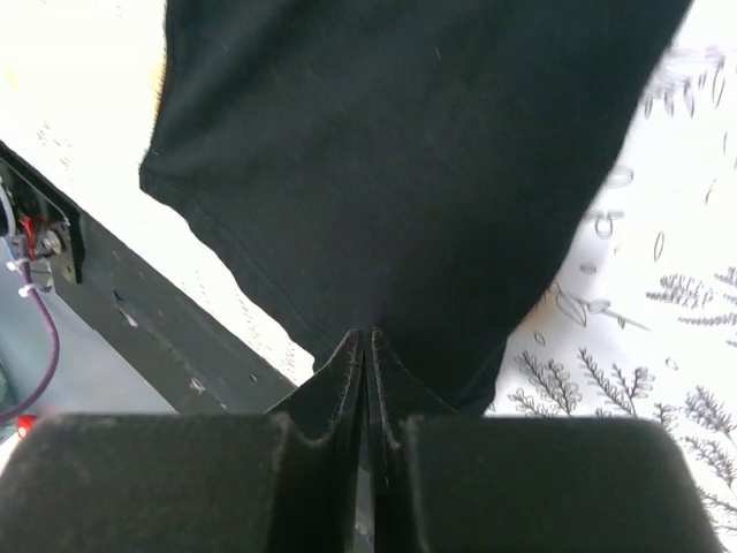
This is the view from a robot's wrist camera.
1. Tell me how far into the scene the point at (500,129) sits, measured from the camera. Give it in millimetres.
128 millimetres.
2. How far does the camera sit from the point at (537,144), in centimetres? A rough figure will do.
12 centimetres.
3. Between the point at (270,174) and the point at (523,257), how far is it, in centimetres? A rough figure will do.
11 centimetres.
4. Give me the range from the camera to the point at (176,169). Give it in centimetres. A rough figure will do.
22 centimetres.
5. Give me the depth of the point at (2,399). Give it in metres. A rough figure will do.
0.68 metres.
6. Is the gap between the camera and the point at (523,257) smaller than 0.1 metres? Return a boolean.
False
